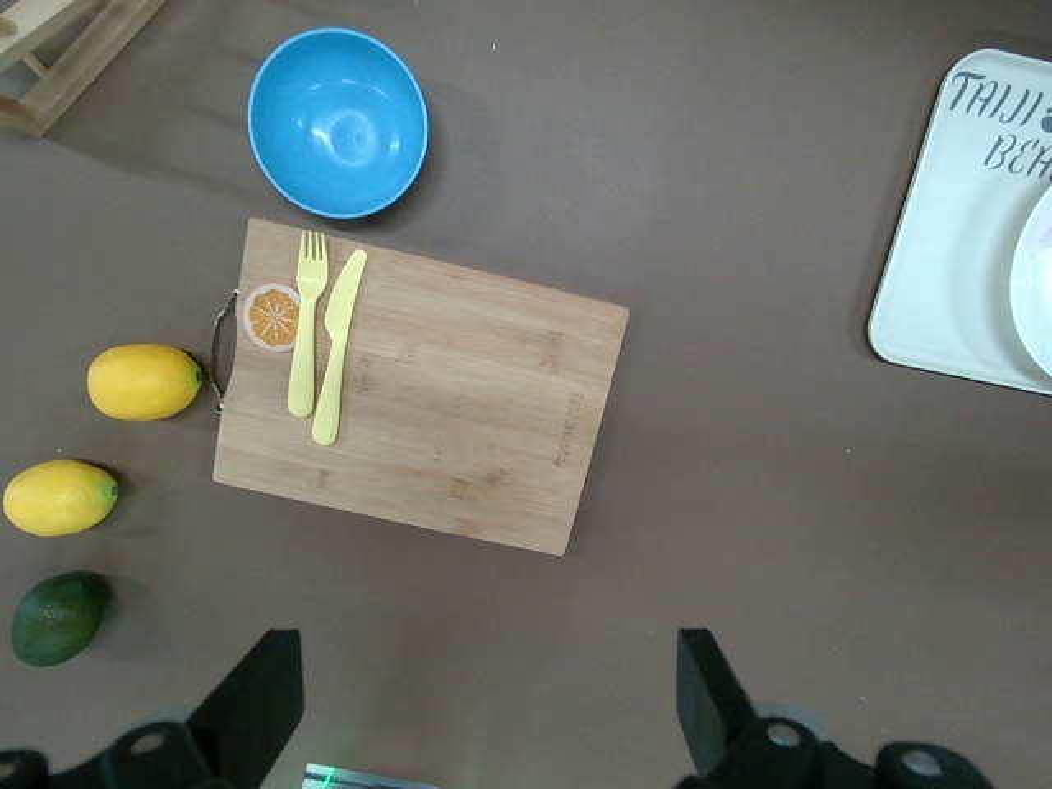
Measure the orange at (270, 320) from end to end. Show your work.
Physical span ≈ 5.6 cm
Edges: (268, 348), (274, 283)
Span in the image = √((274 − 268)² + (348 − 283)²) = 65 px
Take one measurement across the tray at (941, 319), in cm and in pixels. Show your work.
Physical span ≈ 27.0 cm
Edges: (959, 61), (959, 377)
Span in the image = 377 − 61 = 316 px
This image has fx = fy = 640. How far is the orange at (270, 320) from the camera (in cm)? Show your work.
Distance = focal length × physical span / span in the image = 640 × 5.6 / 65 = 55.1 cm
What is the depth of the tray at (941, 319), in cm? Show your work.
Distance = focal length × physical span / span in the image = 640 × 27.0 / 316 = 54.7 cm
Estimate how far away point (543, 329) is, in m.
0.555
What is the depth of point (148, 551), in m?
0.594
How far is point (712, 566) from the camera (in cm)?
61.8
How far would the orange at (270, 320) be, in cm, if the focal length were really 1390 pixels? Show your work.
Distance = focal length × physical span / span in the image = 1390 × 5.6 / 65 = 119.8 cm
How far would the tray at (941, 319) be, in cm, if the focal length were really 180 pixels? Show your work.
Distance = focal length × physical span / span in the image = 180 × 27.0 / 316 = 15.4 cm
